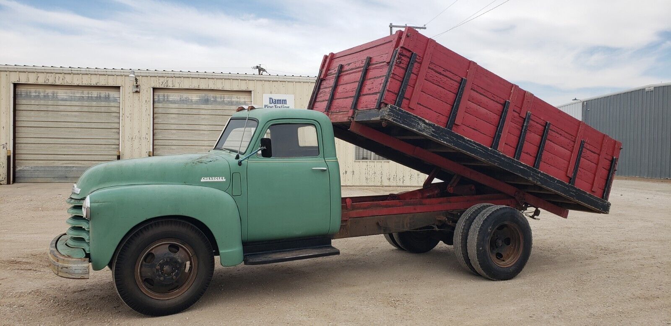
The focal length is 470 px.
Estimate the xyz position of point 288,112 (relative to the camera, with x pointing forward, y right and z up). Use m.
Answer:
(5.27, -0.53, 0.57)

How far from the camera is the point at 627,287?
17.6ft

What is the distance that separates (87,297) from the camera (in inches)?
194

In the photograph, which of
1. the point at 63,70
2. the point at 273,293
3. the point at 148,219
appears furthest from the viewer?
the point at 63,70

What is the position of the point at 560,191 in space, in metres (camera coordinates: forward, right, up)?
(6.06, 2.93, -0.37)

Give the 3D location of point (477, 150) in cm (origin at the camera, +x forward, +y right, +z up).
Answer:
(548, 167, 15)

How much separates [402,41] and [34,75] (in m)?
15.8

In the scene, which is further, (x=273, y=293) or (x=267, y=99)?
(x=267, y=99)

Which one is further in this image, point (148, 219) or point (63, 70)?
point (63, 70)

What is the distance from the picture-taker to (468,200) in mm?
6613

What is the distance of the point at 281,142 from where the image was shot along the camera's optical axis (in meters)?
5.16

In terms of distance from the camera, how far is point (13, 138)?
53.0ft

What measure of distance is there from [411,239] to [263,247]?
10.0 feet

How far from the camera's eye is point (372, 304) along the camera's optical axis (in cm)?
482

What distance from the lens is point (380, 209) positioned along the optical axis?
5930 millimetres

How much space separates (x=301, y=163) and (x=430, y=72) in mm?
1810

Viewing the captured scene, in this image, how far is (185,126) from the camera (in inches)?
665

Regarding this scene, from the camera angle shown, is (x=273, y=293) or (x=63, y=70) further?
(x=63, y=70)

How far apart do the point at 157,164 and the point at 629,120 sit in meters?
29.5

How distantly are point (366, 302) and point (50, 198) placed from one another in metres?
11.3

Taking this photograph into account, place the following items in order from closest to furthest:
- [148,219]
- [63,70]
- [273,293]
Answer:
[148,219]
[273,293]
[63,70]

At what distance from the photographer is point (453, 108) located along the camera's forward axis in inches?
214

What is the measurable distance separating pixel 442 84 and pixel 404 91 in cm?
57
